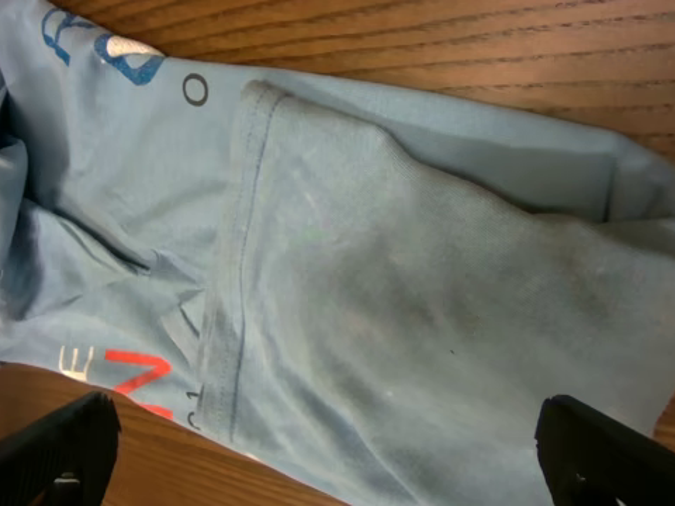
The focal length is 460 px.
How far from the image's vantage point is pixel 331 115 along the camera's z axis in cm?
18.5

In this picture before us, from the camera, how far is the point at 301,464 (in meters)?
0.232

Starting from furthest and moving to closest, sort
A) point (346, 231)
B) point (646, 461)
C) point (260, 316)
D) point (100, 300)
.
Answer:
1. point (100, 300)
2. point (260, 316)
3. point (346, 231)
4. point (646, 461)

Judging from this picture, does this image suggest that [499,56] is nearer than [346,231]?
Yes

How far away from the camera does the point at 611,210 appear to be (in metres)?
0.155

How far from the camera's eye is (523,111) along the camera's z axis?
0.162 metres

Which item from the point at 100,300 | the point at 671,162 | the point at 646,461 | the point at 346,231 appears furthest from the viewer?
the point at 100,300

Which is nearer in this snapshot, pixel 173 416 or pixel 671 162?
pixel 671 162

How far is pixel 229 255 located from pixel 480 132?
12.4 cm

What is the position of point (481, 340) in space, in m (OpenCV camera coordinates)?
(0.055, 0.033, 0.174)

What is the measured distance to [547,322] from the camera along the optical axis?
0.536 ft

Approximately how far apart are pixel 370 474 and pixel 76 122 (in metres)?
0.243

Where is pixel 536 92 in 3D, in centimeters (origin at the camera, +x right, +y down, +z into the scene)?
(6.9, -5.6, 16.0)

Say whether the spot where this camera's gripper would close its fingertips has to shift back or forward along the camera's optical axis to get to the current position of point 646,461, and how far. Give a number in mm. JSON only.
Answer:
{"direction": "back", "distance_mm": 29}

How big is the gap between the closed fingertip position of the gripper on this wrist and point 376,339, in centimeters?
9.9

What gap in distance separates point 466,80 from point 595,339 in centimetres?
10.3

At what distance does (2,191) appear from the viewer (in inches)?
9.25

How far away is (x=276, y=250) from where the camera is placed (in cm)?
20.6

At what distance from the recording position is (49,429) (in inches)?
2.87

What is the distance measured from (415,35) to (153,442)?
0.990 ft

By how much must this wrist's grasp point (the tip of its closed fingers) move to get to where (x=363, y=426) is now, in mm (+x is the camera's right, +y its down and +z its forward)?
(14, 42, 106)

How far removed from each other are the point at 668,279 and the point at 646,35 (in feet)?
0.250

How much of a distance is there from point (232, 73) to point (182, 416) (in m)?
0.204

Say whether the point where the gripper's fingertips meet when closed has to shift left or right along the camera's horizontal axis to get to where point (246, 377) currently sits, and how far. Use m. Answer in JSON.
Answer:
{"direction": "left", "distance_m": 0.043}

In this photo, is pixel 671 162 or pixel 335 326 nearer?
pixel 671 162

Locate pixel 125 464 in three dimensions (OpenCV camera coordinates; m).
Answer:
(-0.159, 0.159, 0.338)

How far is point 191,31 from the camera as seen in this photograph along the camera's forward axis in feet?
0.692
